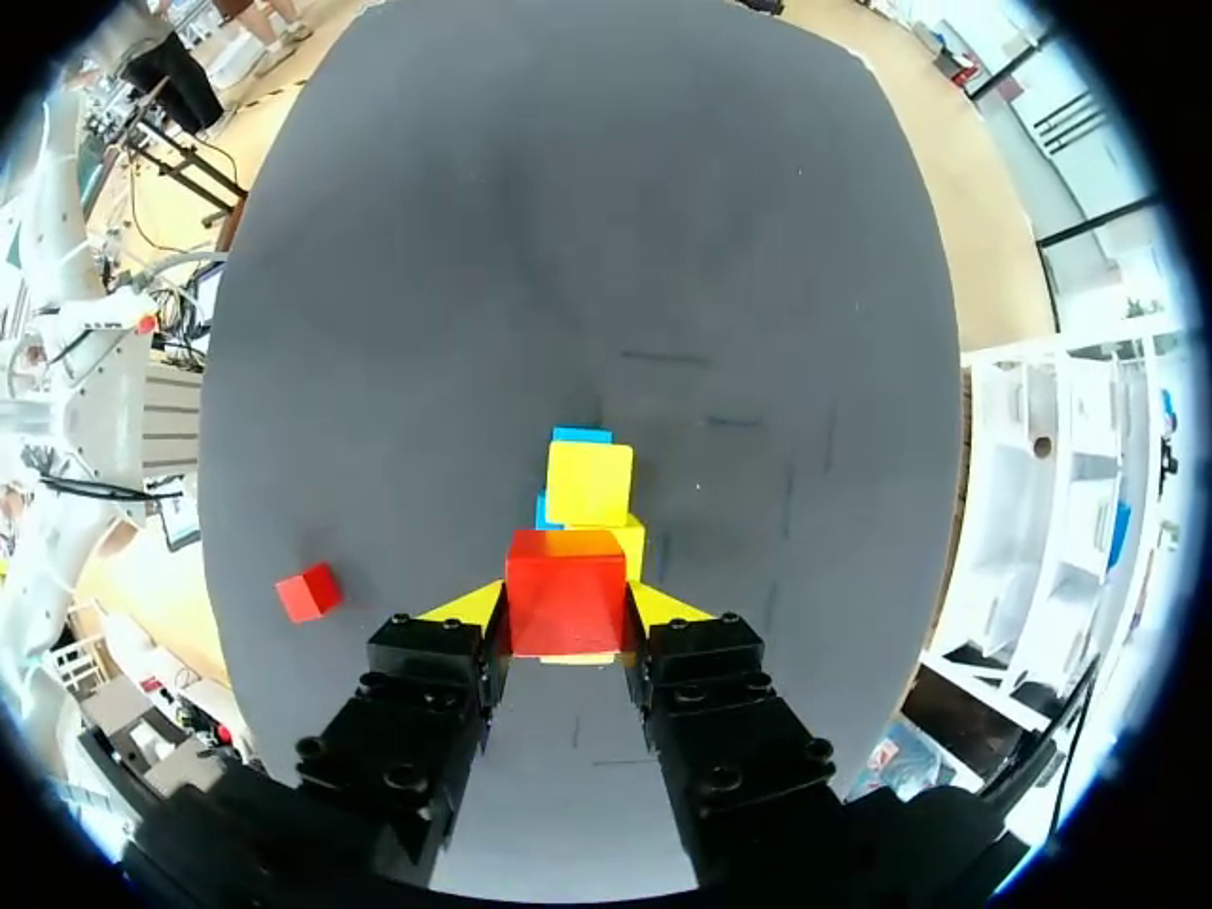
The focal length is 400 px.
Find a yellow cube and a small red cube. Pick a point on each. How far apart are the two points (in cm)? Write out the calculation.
Yellow cube: pixel (588, 472), depth: about 14.5 cm
Small red cube: pixel (309, 595), depth: about 19.9 cm
Gap in the image plane: about 19.6 cm
Depth gap = 19.9 - 14.5 = 5.4 cm
Straight-line distance = sqrt(gap in the image plane^2 + depth gap^2) = sqrt(19.6^2 + 5.4^2) = 20.3 cm
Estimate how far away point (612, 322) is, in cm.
23.4
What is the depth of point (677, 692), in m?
0.061
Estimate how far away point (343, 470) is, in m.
0.230
